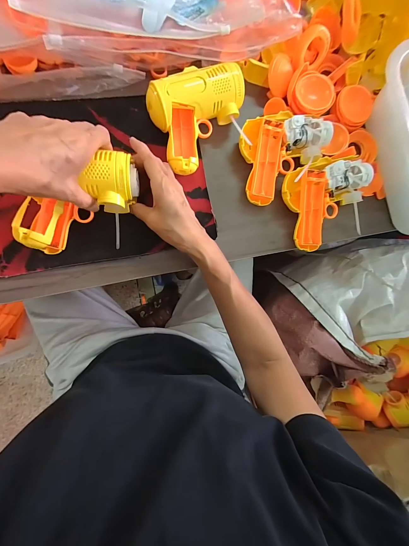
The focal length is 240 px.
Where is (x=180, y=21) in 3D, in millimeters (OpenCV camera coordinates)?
(-30, -323, 306)

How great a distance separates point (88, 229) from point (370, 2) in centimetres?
56.6

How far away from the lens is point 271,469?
0.630 ft

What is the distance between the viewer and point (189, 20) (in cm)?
30.8

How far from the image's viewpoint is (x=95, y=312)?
1.523 feet

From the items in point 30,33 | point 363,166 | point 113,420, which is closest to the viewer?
point 113,420

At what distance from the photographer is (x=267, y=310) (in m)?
0.491

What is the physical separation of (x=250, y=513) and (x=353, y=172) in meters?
0.423

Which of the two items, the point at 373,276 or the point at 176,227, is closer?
the point at 176,227

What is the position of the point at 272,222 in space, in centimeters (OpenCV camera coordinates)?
(10.7, -7.9, 37.6)

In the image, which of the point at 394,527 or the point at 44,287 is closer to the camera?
the point at 394,527

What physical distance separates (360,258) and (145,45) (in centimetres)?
49.0

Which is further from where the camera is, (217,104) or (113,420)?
(217,104)

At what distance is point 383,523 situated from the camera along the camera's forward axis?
0.513ft

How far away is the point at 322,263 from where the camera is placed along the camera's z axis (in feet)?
1.579

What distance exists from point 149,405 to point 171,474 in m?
0.072

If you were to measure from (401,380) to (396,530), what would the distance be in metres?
0.498

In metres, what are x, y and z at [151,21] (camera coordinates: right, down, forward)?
(-0.066, -0.314, 0.298)

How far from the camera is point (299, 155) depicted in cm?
36.7

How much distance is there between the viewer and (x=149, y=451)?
18.6 centimetres

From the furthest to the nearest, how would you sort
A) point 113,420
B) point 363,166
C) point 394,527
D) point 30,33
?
1. point 363,166
2. point 30,33
3. point 113,420
4. point 394,527

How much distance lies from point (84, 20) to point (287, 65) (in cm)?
27.4

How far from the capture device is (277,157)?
0.354 m
